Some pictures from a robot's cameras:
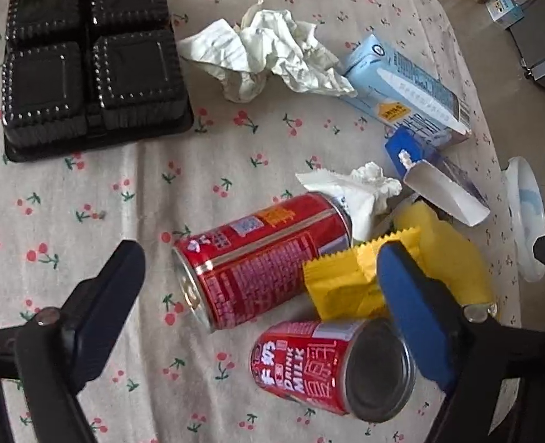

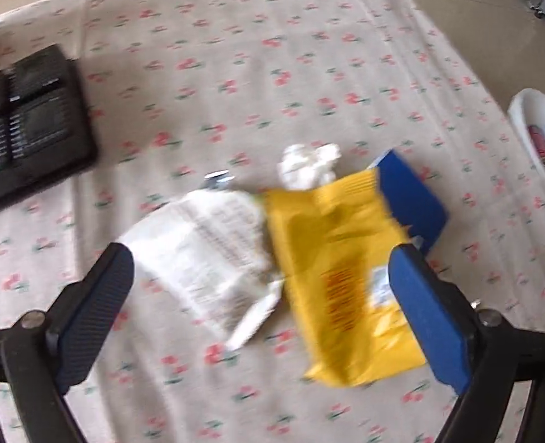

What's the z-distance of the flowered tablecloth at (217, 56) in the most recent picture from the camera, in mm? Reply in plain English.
Roughly 261 mm from the viewpoint.
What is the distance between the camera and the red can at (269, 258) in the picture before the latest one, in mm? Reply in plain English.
Roughly 158 mm.
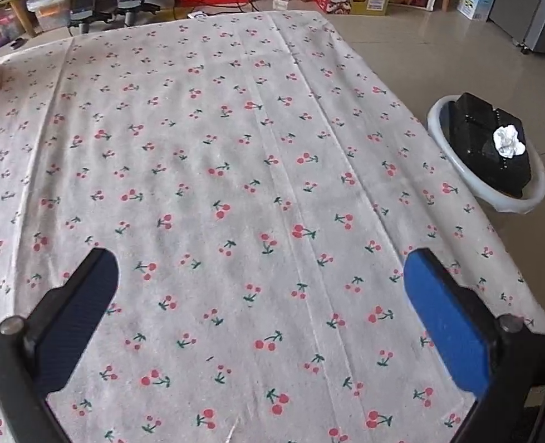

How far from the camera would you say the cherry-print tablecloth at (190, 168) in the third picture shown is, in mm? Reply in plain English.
290 mm, roughly.
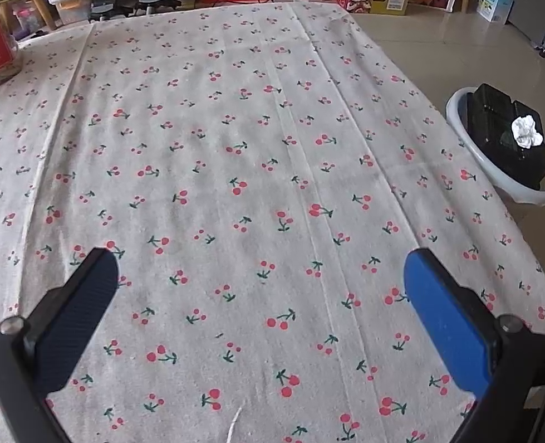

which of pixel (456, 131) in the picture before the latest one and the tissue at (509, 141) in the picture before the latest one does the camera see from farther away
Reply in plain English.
That would be pixel (456, 131) in the picture before the latest one.
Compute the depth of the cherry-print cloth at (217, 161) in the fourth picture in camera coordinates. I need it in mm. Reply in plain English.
I'd say 278 mm.
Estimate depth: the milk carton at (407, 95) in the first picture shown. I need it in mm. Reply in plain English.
Maybe 226 mm.
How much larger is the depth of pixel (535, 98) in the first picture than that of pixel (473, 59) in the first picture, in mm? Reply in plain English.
264 mm farther.
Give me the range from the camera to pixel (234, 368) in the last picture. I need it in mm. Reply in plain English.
Somewhere near 195 mm.
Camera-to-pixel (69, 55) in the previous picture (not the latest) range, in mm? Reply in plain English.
About 361 mm from the camera.
